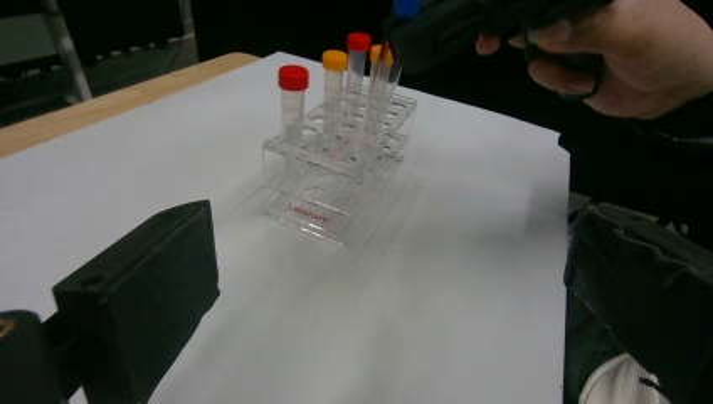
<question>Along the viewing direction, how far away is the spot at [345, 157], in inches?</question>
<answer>approx. 11.1 inches</answer>
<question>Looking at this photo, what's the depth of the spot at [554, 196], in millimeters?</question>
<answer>approx. 396 millimeters</answer>
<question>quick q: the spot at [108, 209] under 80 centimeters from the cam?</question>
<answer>yes</answer>
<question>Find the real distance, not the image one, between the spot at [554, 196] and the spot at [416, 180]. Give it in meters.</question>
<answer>approx. 0.152 meters</answer>
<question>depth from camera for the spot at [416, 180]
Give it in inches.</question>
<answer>approx. 15.3 inches</answer>
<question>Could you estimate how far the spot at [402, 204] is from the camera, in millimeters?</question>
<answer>approx. 356 millimeters</answer>
